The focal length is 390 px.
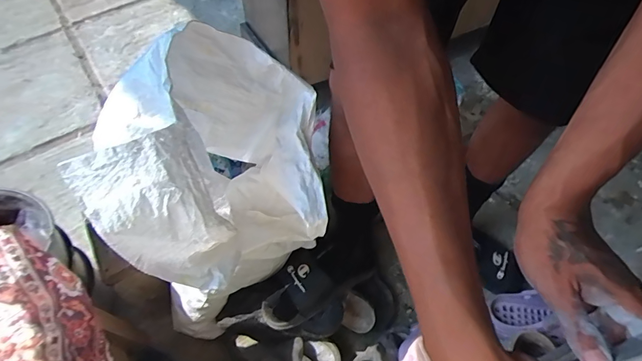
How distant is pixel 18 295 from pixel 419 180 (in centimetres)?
46.7

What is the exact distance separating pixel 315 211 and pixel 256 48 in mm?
213

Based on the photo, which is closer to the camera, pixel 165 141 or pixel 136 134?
pixel 165 141

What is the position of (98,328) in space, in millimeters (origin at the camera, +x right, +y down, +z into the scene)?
(-281, 187, 496)

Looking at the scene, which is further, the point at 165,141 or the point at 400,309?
the point at 400,309

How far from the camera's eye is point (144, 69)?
0.423 m

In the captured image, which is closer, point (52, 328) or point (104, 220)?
point (104, 220)

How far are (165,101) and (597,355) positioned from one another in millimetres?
451

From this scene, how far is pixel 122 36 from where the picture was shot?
145.9 cm

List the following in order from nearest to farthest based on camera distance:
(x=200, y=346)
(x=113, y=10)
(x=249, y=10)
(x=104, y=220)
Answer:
(x=104, y=220) < (x=200, y=346) < (x=249, y=10) < (x=113, y=10)

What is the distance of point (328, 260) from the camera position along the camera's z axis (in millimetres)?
770

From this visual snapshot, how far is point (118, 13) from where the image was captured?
5.043ft

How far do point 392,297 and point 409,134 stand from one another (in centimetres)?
67.8

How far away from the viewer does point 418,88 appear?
267mm

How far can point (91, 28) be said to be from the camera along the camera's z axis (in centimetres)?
149.3

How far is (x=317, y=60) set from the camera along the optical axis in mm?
1059

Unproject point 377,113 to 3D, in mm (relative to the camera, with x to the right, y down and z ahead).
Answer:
(38, -45, 264)

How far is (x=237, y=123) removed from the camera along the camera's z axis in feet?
1.766

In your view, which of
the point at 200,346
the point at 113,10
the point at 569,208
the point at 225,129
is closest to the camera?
the point at 569,208

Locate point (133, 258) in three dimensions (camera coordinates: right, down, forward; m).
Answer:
(-0.194, 0.081, 0.406)

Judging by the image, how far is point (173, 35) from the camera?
0.411 metres

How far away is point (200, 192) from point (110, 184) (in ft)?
0.271

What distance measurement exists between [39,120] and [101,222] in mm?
1152
